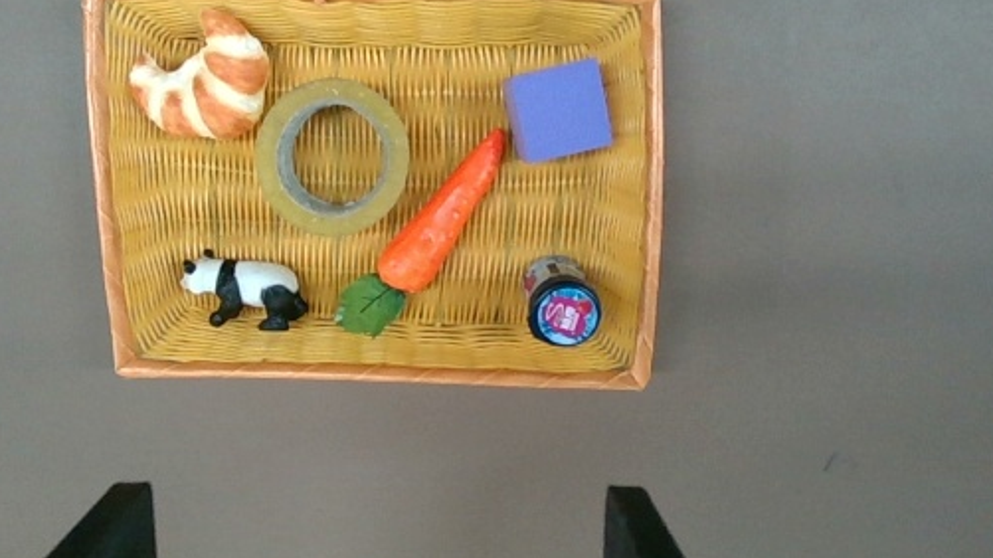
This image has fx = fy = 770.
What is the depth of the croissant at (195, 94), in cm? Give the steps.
True size ≈ 9.8 cm
Edges: (154, 125), (261, 47)
Size in the image = sqrt((261 - 154)^2 + (125 - 47)^2) = 132 px
Depth = focal length * true size / size in the image = 770 * 9.8 / 132 = 57.2 cm
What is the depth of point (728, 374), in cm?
62.1
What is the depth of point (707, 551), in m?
0.646
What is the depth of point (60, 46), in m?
0.592
